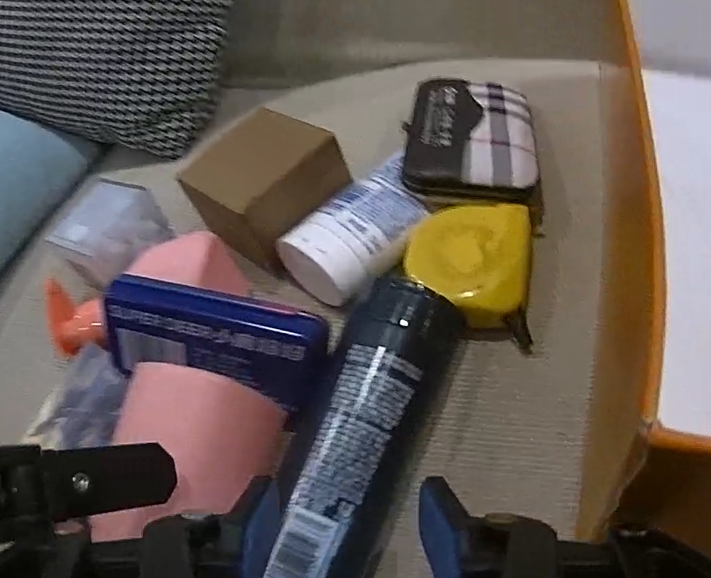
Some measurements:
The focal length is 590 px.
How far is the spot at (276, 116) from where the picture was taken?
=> In this image, the depth of the spot at (276, 116) is roughly 275 millimetres.
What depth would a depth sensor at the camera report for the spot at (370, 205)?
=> Relative to the camera, the spot at (370, 205) sits at a depth of 248 millimetres.
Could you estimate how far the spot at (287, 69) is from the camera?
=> The distance from the camera to the spot at (287, 69) comes out to 408 millimetres.
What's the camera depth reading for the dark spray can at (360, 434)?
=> The dark spray can at (360, 434) lies at roughly 177 millimetres from the camera.
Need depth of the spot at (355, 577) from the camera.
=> The camera sees the spot at (355, 577) at a depth of 162 millimetres.
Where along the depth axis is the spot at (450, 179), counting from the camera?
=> From the viewpoint of this photo, the spot at (450, 179) is 232 millimetres away.
